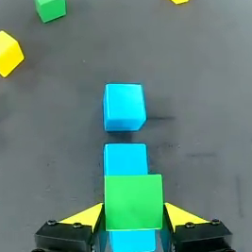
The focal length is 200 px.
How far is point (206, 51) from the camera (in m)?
0.229
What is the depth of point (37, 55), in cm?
17.7
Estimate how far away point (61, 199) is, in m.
0.147
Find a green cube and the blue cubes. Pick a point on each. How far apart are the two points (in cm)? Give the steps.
Green cube: pixel (133, 200), depth: about 9.5 cm
Blue cubes: pixel (124, 106), depth: about 15.0 cm
Gap across the image: about 5.5 cm
Depth gap = 15.0 - 9.5 = 5.5 cm
Straight-line distance = sqrt(gap across the image^2 + depth gap^2) = sqrt(5.5^2 + 5.5^2) = 7.8 cm
